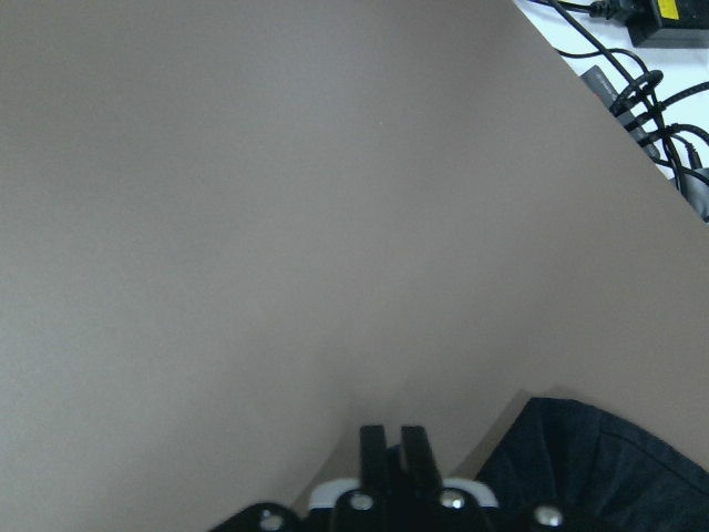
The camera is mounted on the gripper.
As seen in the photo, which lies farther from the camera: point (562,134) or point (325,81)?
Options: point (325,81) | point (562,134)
point (562,134)
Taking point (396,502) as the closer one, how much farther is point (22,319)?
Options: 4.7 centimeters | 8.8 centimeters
8.8 centimeters
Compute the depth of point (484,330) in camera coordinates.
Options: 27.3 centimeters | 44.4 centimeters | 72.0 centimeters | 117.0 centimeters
27.3 centimeters
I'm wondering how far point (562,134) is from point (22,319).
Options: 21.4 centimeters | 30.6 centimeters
30.6 centimeters
